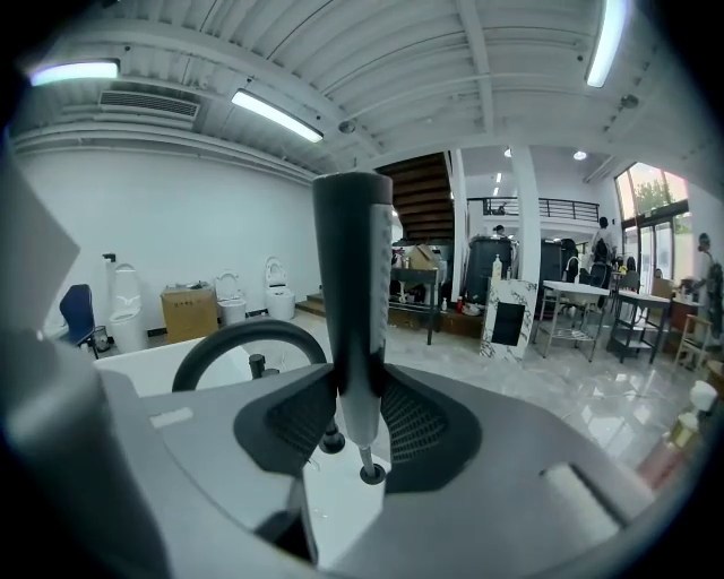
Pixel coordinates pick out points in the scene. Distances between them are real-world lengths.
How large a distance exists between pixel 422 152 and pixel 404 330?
273.6 cm

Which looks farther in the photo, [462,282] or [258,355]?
[462,282]

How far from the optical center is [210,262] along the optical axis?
2066 mm

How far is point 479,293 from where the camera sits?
2.06 meters

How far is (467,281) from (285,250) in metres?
3.19

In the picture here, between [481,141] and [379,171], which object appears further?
[379,171]

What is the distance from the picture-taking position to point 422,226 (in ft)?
13.05

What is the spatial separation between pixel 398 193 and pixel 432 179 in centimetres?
77.6

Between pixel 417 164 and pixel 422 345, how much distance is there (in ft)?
9.83

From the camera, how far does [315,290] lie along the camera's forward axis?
3.85 metres

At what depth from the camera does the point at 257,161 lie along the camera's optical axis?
2.10 metres

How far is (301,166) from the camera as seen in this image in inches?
119.17

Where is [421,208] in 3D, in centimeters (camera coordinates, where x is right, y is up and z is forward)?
(136.4, 166.5, 349.5)

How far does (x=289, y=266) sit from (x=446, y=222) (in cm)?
358.3

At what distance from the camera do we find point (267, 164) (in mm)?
2250

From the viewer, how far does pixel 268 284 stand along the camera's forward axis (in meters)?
2.72

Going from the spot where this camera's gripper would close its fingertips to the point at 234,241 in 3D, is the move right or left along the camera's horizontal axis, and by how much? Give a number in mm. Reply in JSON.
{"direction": "left", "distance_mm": 1988}

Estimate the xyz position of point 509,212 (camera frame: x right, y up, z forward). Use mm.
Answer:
(6481, 3099, 5669)

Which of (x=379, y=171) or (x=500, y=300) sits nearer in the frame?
(x=500, y=300)

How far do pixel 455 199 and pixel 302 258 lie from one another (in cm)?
304.3

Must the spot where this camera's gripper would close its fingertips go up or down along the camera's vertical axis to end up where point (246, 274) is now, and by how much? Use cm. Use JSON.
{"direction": "up", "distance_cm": 20.7}

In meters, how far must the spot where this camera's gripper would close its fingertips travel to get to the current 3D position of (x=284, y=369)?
1.67

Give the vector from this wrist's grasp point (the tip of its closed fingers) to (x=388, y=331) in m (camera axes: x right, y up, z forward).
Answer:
(0.399, -0.612, 2.164)

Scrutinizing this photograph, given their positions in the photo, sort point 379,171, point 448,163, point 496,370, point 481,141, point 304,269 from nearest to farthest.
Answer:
point 496,370, point 481,141, point 448,163, point 379,171, point 304,269

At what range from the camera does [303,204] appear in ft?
10.95

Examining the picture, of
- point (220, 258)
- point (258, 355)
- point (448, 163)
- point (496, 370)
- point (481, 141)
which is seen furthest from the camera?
point (448, 163)

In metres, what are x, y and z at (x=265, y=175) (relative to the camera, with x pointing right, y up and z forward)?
(-1.708, 1.945, 2.551)
